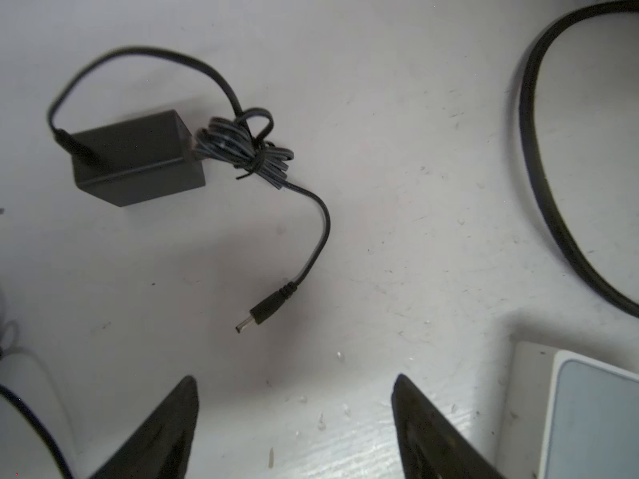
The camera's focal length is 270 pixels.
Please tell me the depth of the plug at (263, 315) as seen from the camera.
14 cm.
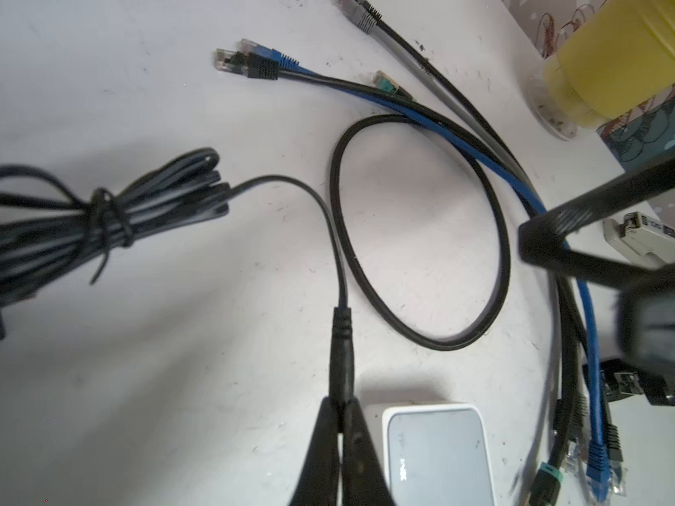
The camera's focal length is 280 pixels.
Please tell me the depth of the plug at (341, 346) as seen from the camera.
9 cm.
